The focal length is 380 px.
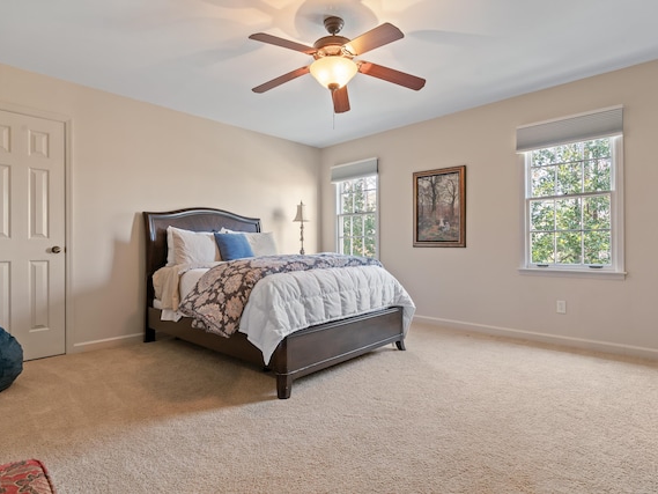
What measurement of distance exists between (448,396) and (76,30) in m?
3.52

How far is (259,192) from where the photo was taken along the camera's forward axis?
16.4ft

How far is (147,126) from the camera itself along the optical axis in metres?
3.91

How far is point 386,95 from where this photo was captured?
376cm

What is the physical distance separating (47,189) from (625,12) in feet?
15.0

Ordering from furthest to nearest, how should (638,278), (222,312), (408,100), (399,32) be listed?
(408,100) > (638,278) > (222,312) > (399,32)

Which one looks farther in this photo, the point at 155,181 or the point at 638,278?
the point at 155,181

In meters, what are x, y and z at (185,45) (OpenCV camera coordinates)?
(-1.08, -1.51, 2.81)

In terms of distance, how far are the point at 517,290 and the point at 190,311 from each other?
10.4ft

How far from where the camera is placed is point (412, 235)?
472 cm

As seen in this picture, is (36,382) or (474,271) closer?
(36,382)

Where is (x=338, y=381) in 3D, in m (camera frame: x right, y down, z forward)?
(0.07, 0.96, 2.69)

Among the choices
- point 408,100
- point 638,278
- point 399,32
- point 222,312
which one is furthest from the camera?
point 408,100

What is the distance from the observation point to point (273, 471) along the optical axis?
1637mm

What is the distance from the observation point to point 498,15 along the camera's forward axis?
2462 millimetres

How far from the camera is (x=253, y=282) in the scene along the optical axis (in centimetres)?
255

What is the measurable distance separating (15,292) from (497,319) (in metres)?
4.51

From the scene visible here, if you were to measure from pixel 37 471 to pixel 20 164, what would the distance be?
3.06 metres

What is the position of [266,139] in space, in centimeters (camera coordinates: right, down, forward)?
(-85, -145, 507)

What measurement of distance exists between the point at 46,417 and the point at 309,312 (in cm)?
163

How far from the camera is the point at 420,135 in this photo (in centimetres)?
463

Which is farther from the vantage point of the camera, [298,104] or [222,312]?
[298,104]

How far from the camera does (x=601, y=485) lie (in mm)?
1537
